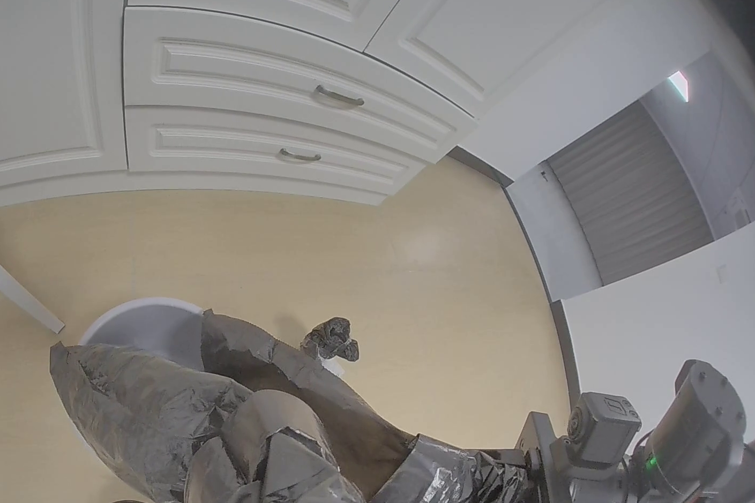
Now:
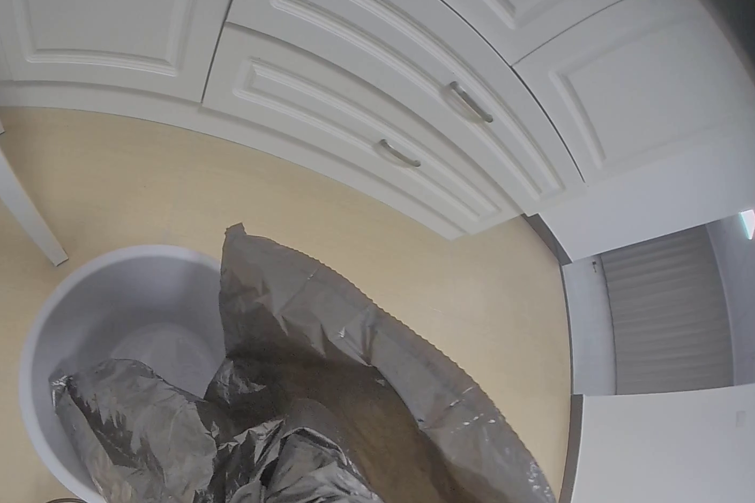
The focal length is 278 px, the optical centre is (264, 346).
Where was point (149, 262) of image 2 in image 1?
[130, 313]
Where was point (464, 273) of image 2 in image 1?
[399, 230]
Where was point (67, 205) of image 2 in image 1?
[51, 284]
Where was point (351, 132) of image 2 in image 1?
[254, 152]
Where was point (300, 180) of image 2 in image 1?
[227, 202]
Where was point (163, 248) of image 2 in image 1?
[136, 301]
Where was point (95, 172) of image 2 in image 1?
[63, 250]
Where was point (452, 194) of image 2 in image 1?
[359, 169]
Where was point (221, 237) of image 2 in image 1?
[177, 271]
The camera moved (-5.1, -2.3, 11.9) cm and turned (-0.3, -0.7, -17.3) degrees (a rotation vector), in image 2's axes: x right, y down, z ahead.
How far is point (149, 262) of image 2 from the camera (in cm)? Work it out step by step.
Match in image 1: (130, 313)
Lens distortion: too large to triangulate
Depth ~ 22.7 cm
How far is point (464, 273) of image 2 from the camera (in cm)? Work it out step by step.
Match in image 1: (399, 230)
Lens distortion: too large to triangulate
Depth ~ 77.7 cm
